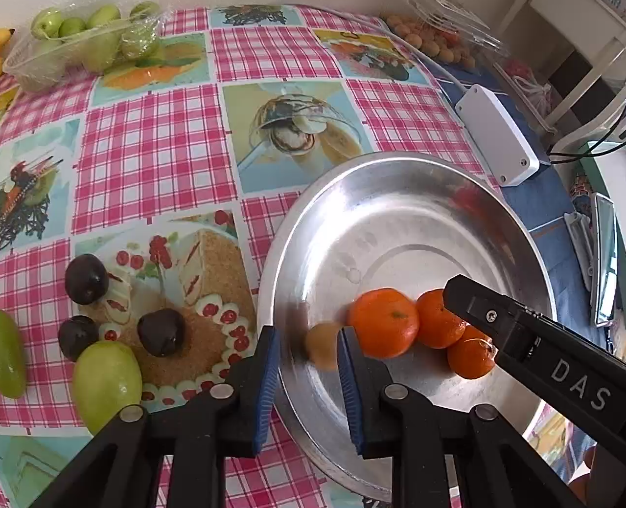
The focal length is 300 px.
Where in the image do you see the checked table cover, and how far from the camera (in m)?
(152, 145), 0.194 m

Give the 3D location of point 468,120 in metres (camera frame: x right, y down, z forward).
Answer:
(0.180, -0.154, 0.289)

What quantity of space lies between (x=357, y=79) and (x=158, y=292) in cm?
26.8

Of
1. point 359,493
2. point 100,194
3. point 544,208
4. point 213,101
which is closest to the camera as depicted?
point 359,493

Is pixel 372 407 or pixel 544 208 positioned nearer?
pixel 372 407

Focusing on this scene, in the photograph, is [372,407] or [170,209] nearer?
[372,407]

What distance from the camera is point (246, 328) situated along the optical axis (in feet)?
0.553

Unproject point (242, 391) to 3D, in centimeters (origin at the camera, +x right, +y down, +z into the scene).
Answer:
(-1.9, 3.9, 7.6)

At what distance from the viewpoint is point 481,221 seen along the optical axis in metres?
0.225

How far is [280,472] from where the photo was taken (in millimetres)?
141

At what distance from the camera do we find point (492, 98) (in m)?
0.260

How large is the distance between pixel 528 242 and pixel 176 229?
0.271m

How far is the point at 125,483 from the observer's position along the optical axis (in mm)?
38

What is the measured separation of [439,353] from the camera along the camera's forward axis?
18.9 cm

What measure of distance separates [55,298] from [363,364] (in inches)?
7.48

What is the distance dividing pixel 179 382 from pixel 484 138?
14.03 inches

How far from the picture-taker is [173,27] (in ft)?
0.845

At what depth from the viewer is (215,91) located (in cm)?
22.3
